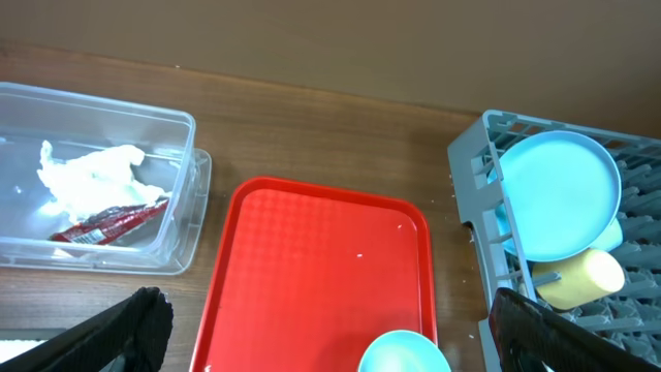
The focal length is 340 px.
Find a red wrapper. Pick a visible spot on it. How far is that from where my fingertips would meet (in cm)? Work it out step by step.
Where the fingertips would meet: pixel (328, 305), depth ~ 9.5 cm
Red wrapper: pixel (108, 219), depth ~ 38.2 cm
Forward = object depth - fingertip depth = 38.2 - 9.5 = 28.7 cm
Right of the fingertips ~ -25.5 cm
Down from the fingertips ~ 0.4 cm
Straight-line distance = sqrt(forward**2 + right**2 + down**2) = sqrt(28.7**2 + (-25.5)**2 + 0.4**2) = 38.4 cm
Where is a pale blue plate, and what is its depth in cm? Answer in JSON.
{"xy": [558, 196], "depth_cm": 45.4}
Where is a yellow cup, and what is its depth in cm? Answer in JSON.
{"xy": [579, 278], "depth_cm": 42.8}
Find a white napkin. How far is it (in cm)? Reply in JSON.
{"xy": [98, 177], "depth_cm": 40.6}
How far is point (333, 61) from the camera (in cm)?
57.8
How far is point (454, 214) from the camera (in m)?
0.560
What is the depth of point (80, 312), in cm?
38.4
